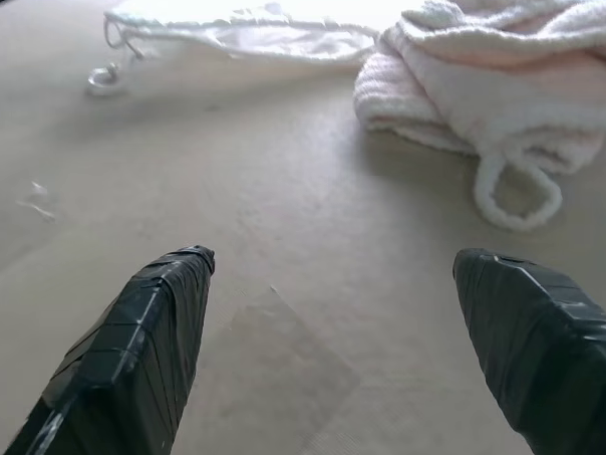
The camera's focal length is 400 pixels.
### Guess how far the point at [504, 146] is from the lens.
170 mm

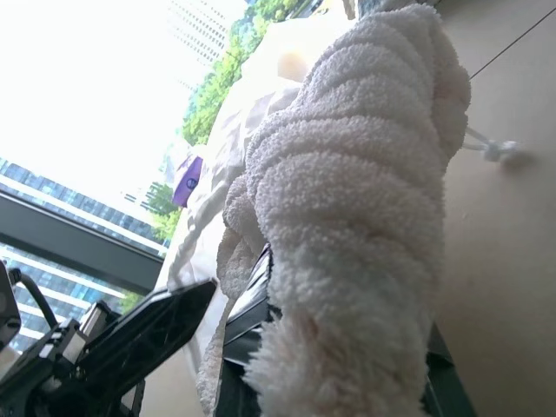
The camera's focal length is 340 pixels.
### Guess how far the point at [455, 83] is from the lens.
87 mm

